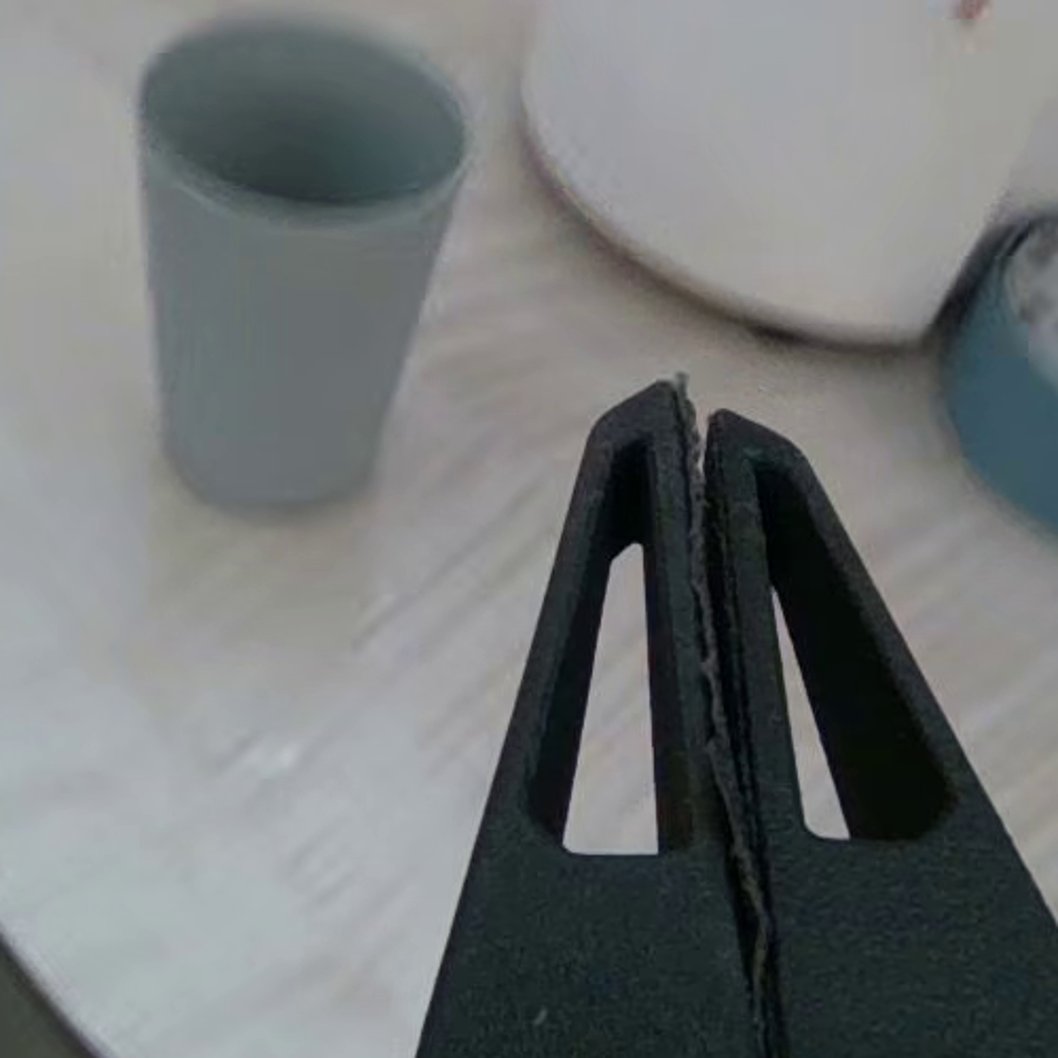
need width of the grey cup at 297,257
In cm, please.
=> 7.0 centimetres
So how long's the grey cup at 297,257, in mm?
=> 127 millimetres
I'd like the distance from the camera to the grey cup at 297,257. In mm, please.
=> 303 millimetres
